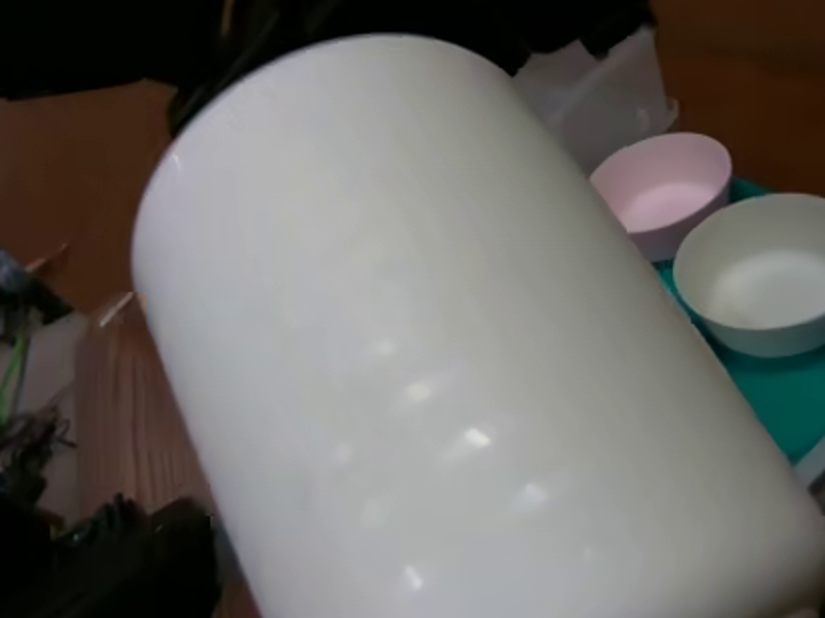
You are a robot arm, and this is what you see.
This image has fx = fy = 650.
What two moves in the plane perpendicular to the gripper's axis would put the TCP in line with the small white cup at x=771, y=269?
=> 185 mm to the right / 92 mm down
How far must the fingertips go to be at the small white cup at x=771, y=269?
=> 394 mm
